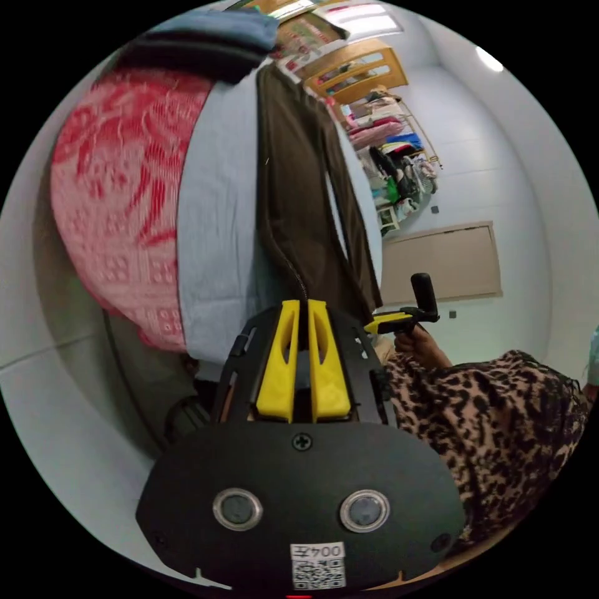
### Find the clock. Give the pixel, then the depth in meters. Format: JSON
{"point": null, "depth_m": null}

### How far is the crowded clothes rack seen at (400, 161) located from pixel (420, 167) in meters? Format: JSON
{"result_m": 0.28}

